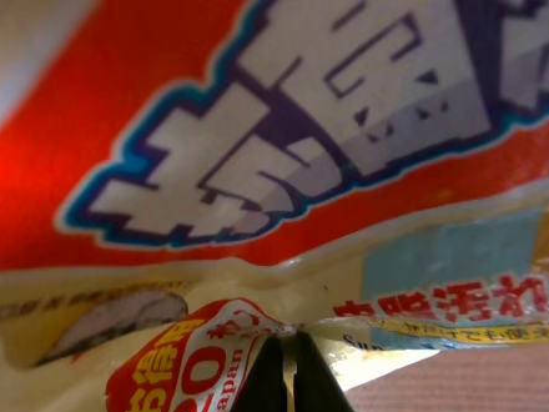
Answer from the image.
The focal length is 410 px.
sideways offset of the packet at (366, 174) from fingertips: right by 2 cm
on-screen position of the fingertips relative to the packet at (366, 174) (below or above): below
